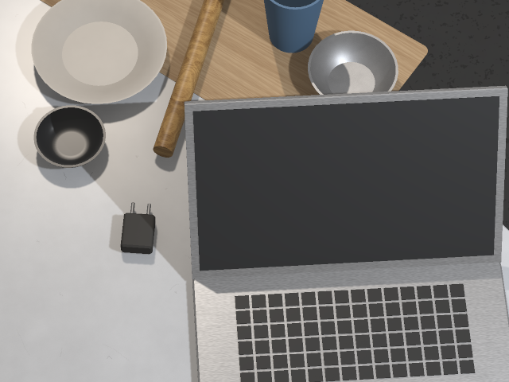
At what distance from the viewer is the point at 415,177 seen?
217.9 centimetres

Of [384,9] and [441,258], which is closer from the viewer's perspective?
[441,258]

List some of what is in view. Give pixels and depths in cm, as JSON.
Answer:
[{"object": "plug", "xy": [137, 231], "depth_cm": 223.9}]

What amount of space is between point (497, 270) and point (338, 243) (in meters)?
0.188

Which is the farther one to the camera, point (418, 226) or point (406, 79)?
point (406, 79)

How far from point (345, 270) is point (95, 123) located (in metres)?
0.351

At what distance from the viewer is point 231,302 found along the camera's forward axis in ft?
7.237

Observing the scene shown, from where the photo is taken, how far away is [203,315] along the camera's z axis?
2198 millimetres

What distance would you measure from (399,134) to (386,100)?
1.77 inches

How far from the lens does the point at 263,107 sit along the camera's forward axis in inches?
83.76

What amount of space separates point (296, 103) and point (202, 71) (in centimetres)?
26.7

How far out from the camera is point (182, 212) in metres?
2.274

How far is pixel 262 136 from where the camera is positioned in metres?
2.143

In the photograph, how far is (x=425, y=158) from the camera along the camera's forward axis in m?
2.169

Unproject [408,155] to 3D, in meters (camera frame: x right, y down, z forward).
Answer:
(0.172, -0.040, 2.166)

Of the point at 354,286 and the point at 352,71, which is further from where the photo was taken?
the point at 352,71

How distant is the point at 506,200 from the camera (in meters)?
3.224

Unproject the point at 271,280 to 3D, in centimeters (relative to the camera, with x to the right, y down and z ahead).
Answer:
(2.0, 10.3, 222.0)
